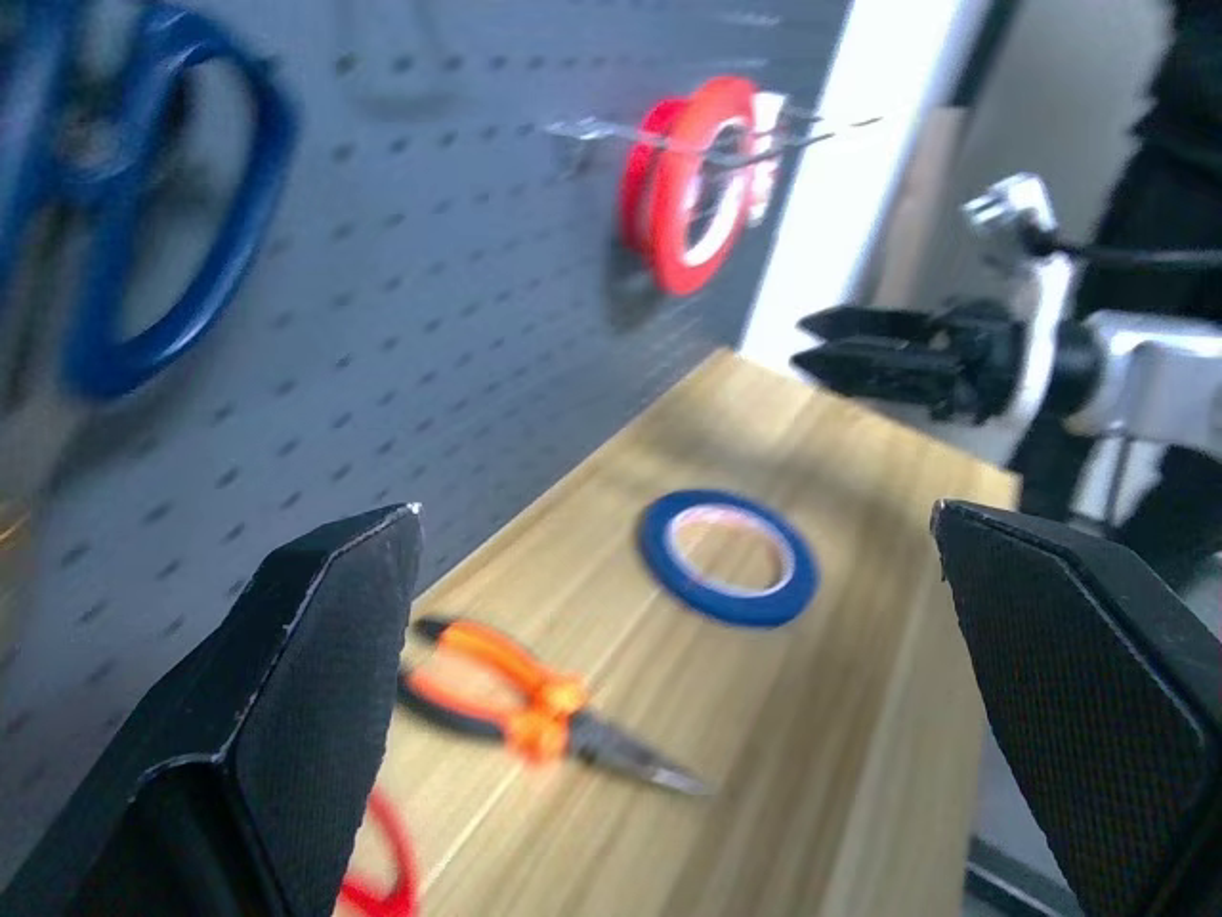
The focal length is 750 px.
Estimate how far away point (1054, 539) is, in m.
0.080
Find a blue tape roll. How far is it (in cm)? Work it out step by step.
Pixel: (739, 606)
Edges: (641, 518), (812, 595)
Size in pixels = sqrt((812 - 641)^2 + (595 - 518)^2) = 188 px
Actual size: about 11.0 cm
Depth = focal length * actual size / size in pixels = 750 * 11.0 / 188 = 43.9 cm
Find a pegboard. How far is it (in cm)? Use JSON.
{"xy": [443, 329], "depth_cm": 31.0}
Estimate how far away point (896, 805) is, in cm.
34.4
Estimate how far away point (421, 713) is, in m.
0.330
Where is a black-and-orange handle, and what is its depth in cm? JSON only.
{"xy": [531, 726], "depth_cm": 33.4}
